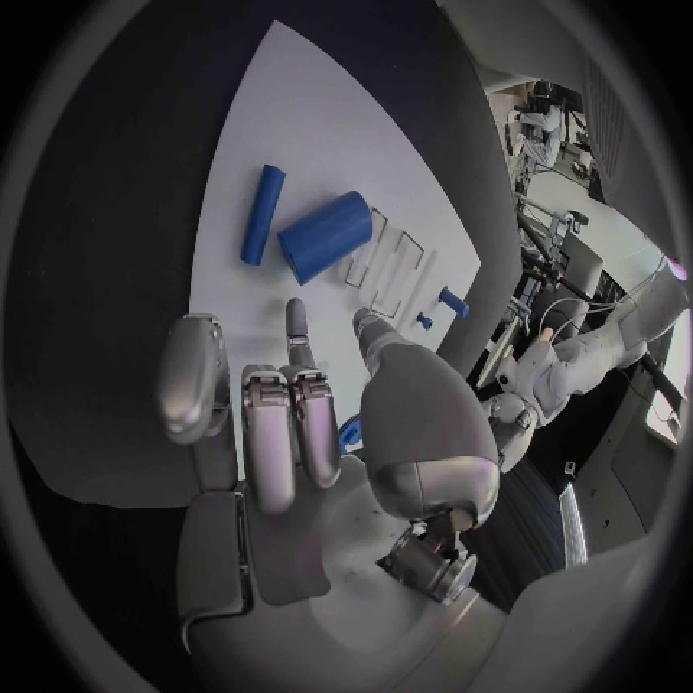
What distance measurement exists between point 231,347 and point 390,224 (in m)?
0.167

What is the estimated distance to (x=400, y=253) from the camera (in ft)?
0.541

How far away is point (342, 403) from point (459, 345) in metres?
0.337

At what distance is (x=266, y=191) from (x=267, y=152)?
0.024 meters

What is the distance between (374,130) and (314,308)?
0.432 ft

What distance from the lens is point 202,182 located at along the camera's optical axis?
0.283 feet

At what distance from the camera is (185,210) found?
88mm

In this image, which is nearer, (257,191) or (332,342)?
(257,191)

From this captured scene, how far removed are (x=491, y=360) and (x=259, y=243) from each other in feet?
5.077

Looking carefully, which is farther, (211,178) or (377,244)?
(377,244)

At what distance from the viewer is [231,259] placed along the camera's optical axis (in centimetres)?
11.6

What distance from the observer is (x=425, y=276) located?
0.716ft

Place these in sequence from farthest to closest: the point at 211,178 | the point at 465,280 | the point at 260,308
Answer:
1. the point at 465,280
2. the point at 260,308
3. the point at 211,178

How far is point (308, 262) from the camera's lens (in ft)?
0.383

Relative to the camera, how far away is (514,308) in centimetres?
105.9

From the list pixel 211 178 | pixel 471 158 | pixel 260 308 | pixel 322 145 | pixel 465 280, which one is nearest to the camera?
pixel 211 178

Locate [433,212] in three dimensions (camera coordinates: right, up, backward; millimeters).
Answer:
(101, 118, -182)

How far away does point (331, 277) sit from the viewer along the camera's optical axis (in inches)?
6.46

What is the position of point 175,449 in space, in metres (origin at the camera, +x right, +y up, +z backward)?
(-0.187, -0.093, -0.158)

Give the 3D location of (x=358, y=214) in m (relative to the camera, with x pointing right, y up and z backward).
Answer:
(0.011, 0.070, -0.118)

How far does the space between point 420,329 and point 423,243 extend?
0.108 metres

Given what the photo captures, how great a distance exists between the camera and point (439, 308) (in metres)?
0.271

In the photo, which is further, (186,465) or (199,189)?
(186,465)
